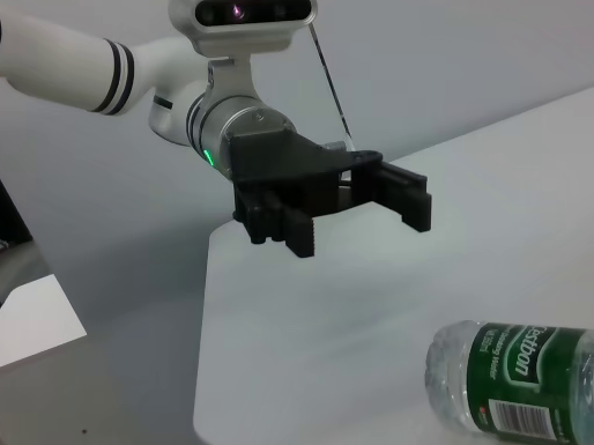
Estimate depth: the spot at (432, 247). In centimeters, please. 61.3 cm, roughly.
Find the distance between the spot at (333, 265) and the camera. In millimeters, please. The depth is 650 mm.
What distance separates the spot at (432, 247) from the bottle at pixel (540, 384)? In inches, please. 10.9 in or so.
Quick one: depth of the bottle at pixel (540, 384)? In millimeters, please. Its depth is about 342 mm.
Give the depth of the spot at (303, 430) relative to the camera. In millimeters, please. Roughly 452 mm from the viewpoint.
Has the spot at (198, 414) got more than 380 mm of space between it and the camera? yes
